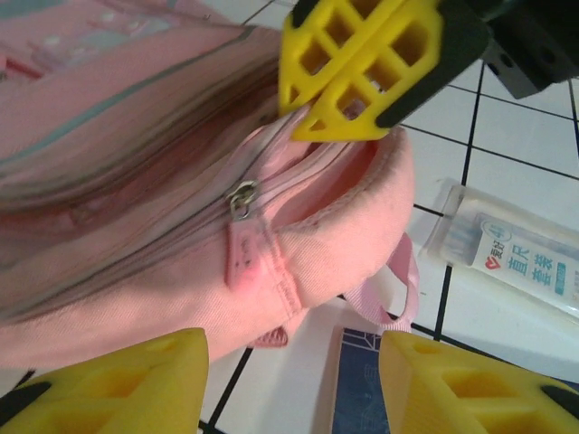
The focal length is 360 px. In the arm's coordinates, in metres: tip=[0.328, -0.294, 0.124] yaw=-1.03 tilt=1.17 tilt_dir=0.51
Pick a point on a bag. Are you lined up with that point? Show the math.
Bag: at (166, 208)
Spot straight below the gripper: (277, 432)
Error right in the image ≈ -0.048 m
Error up in the image ≈ 0.059 m
Image right, in the arm's axes = (cos(yaw), sin(yaw)) = (cos(-1.03), sin(-1.03)) = (0.515, -0.857)
Image up, in the arm's axes = (-sin(yaw), cos(yaw)) = (0.857, 0.515)
Move = error right * image right + error up * image up = -0.048 * (0.515, -0.857) + 0.059 * (0.857, 0.515) = (0.026, 0.072) m
New position = tip + move = (0.328, -0.294) + (0.026, 0.072) = (0.354, -0.222) m
Distance to move = sqrt(0.026^2 + 0.072^2) = 0.077 m
Lined up (within 0.02 m)? 0.077 >= 0.02, so no
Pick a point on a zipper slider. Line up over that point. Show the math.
Zipper slider: at (244, 262)
Spot straight below the gripper: (277, 432)
Error right in the image ≈ -0.016 m
Error up in the image ≈ 0.041 m
Image right, in the arm's axes = (cos(yaw), sin(yaw)) = (cos(-1.03), sin(-1.03)) = (0.515, -0.857)
Image up, in the arm's axes = (-sin(yaw), cos(yaw)) = (0.857, 0.515)
Move = error right * image right + error up * image up = -0.016 * (0.515, -0.857) + 0.041 * (0.857, 0.515) = (0.027, 0.035) m
New position = tip + move = (0.328, -0.294) + (0.027, 0.035) = (0.355, -0.259) m
Distance to move = sqrt(0.027^2 + 0.035^2) = 0.044 m
Lined up before the move (within 0.02 m)? 0.044 >= 0.02, so no
